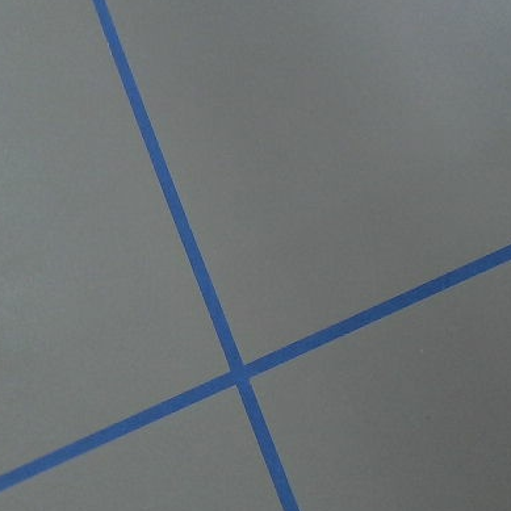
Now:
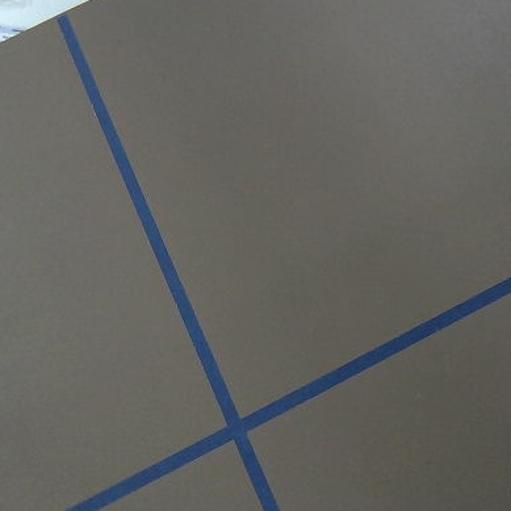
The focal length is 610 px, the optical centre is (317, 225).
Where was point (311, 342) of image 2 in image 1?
[318, 293]
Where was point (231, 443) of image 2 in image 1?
[233, 388]
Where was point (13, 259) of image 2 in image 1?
[24, 195]
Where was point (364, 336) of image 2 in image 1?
[370, 291]
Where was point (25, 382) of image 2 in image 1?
[32, 317]
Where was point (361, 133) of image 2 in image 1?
[379, 87]
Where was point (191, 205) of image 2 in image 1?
[203, 151]
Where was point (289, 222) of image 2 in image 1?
[301, 173]
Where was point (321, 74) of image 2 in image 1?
[341, 24]
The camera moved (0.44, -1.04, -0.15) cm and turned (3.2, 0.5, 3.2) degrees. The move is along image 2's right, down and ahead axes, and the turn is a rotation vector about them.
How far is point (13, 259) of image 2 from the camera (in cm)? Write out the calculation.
In image 1: (24, 195)
Lens distortion: small
Without the rotation = (24, 195) rotated by (-3.2, -0.5, -3.2) degrees = (17, 246)
Shift in y = 246 - 259 = -13 px
Pixels from centre = 246 - 225 = 21 px
Depth = (focal length × move down - pixels from centre × move ahead) / shift = (610 × (-1.04) - 21 × (-0.15)) / (-13) = (-634.4 - (-3.15)) / (-13) = -631.25 / (-13) = 48.6 cm
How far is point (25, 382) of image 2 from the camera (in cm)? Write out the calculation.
In image 1: (32, 317)
Lens distortion: small
Without the rotation = (32, 317) rotated by (-3.2, -0.5, -3.2) degrees = (29, 369)
Shift in y = 369 - 382 = -13 px
Pixels from centre = 369 - 225 = 144 px
Depth = (focal length × move down - pixels from centre × move ahead) / shift = (610 × (-1.04) - 144 × (-0.15)) / (-13) = (-634.4 - (-21.6)) / (-13) = -612.8 / (-13) = 47.1 cm
